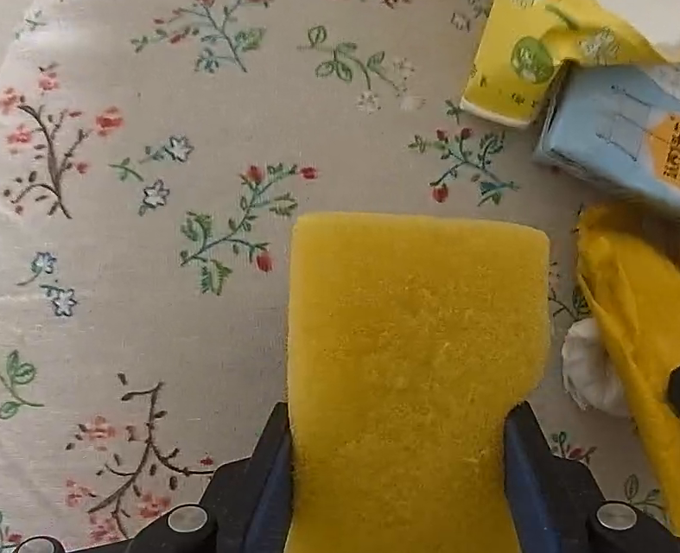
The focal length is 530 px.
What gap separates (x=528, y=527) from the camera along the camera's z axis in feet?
0.27

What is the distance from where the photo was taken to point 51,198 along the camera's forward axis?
0.553 ft

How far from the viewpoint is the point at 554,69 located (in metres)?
0.16

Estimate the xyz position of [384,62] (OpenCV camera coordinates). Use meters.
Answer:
(0.016, -0.086, 0.200)

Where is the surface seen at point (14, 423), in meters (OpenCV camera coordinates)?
(-0.113, 0.049, 0.151)

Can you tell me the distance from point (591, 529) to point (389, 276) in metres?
0.06

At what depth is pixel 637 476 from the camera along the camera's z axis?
181 mm

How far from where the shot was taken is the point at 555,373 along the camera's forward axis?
0.606 feet

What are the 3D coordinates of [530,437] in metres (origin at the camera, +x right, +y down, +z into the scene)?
(0.038, 0.032, 0.097)

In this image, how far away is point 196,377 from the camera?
166 mm

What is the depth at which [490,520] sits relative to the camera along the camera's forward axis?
0.11 meters

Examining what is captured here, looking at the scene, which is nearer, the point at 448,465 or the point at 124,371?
the point at 448,465

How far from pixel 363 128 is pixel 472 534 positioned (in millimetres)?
144

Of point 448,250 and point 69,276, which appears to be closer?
point 448,250

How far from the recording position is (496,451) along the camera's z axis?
106mm

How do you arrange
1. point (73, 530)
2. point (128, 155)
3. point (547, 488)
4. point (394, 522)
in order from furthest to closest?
point (128, 155), point (73, 530), point (394, 522), point (547, 488)

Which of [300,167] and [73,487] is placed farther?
[300,167]

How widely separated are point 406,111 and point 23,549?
0.19 m

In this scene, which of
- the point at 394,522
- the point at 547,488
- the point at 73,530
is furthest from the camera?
the point at 73,530

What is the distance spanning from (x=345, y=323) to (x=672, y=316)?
11.7 cm

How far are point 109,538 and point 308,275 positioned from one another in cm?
11.9

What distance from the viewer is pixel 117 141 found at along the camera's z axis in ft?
0.58

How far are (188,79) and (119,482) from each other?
0.14 m
